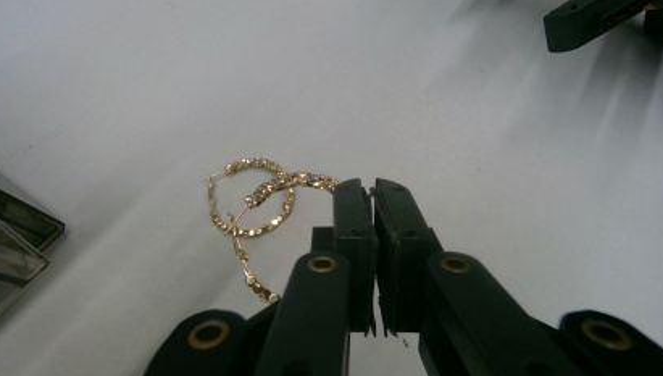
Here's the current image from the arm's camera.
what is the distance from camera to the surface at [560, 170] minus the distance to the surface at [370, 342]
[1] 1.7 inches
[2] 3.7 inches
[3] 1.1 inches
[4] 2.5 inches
[1] 1.7 inches

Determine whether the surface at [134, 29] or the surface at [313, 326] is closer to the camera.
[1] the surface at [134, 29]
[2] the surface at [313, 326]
[2] the surface at [313, 326]

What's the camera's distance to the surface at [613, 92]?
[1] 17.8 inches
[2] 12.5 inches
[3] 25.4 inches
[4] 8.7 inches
[4] 8.7 inches

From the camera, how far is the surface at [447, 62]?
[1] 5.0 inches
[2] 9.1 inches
[2] 9.1 inches

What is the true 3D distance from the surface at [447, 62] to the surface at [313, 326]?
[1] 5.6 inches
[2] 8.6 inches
[2] 8.6 inches

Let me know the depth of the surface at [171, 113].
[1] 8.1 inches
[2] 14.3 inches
[1] 8.1 inches

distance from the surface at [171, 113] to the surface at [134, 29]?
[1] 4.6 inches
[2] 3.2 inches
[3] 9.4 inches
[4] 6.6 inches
[2] 3.2 inches

